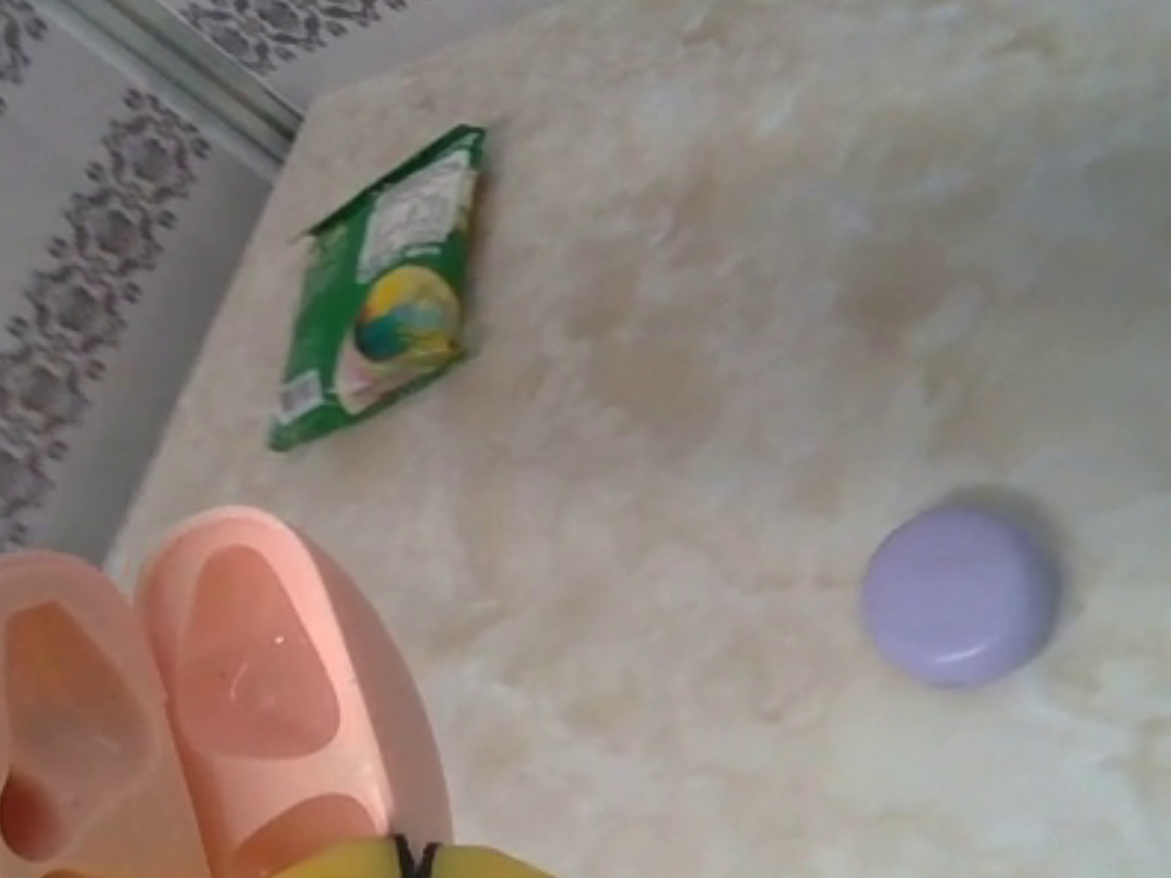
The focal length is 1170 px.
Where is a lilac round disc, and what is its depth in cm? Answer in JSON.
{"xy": [962, 583], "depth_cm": 30.1}
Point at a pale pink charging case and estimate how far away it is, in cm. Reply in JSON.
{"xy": [54, 770], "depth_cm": 9.3}
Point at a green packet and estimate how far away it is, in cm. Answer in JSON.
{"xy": [385, 282], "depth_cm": 56.9}
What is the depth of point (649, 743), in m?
0.376
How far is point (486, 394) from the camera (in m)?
0.521
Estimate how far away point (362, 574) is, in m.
0.528
